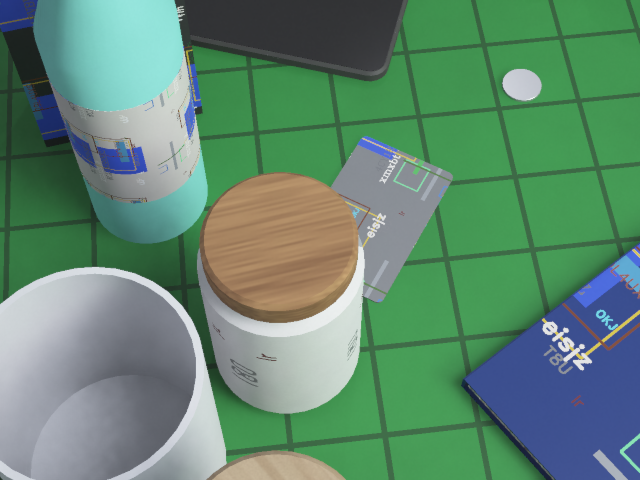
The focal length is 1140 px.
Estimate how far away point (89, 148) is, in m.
0.514
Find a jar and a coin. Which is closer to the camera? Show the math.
Jar: pixel (282, 290), depth ≈ 44.5 cm
Coin: pixel (521, 85), depth ≈ 62.9 cm
Depths: 44.5 < 62.9
Closer to the camera: jar
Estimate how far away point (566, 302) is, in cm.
55.5
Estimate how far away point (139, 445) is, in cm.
52.7
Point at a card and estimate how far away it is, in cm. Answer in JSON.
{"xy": [388, 207], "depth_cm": 59.2}
